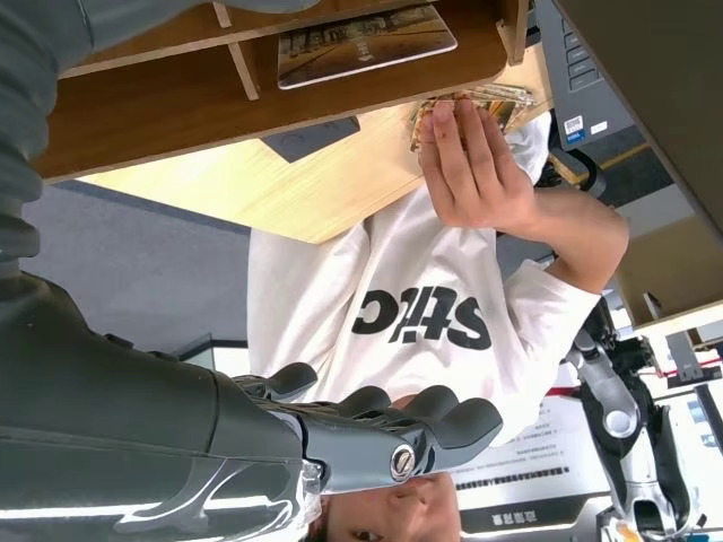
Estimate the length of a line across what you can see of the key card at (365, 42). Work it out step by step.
True span ~ 5.6 cm
Edge pixels: (278, 62), (446, 25)
Span in the image = sqrt((446 - 278)**2 + (62 - 25)**2) = 172 px
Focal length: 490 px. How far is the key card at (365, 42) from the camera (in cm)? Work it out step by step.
Depth = focal length * true span / span in the image = 490 * 5.6 / 172 = 16.0 cm
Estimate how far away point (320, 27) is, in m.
0.171
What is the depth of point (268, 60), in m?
0.198
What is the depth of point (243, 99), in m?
0.196
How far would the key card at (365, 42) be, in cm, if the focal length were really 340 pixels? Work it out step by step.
Depth = focal length * true span / span in the image = 340 * 5.6 / 172 = 11.1 cm
